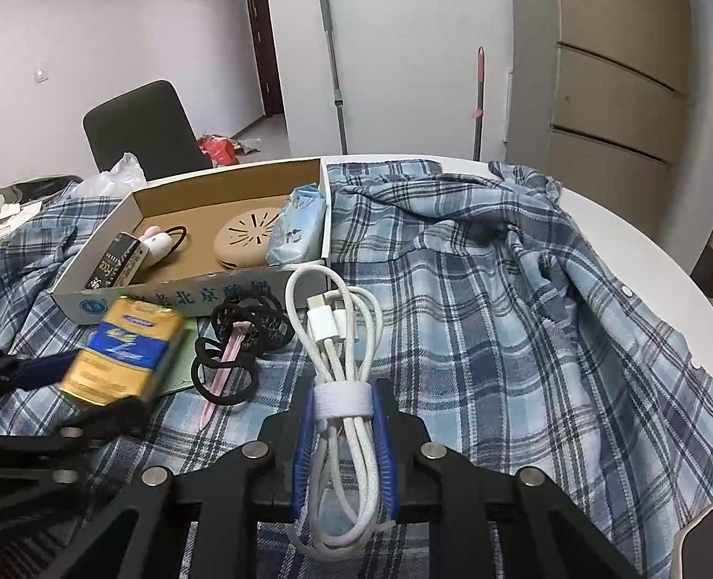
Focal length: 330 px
- the depth at the point at column 520, row 457?
- The camera is 13.9 cm from the point at column 520, row 457.
- the depth at the shirt located at column 474, row 288?
- The camera is 22.9 cm from the shirt located at column 474, row 288.
- the depth at the point at column 274, row 183?
- The camera is 34.3 cm from the point at column 274, row 183.
- the depth at the point at column 201, row 125?
- The camera is 247.9 cm from the point at column 201, row 125.
- the depth at the point at column 147, row 146?
- The camera is 88.0 cm from the point at column 147, row 146.
- the depth at the point at column 128, row 350?
- The camera is 16.3 cm from the point at column 128, row 350.
- Work out how far the point at column 227, row 236 is from the camera's viewpoint.
- 27.0 cm.
- What is the distance between the shirt located at column 474, row 288 and the point at column 128, row 350, measured point to point?
- Around 23.6 cm.
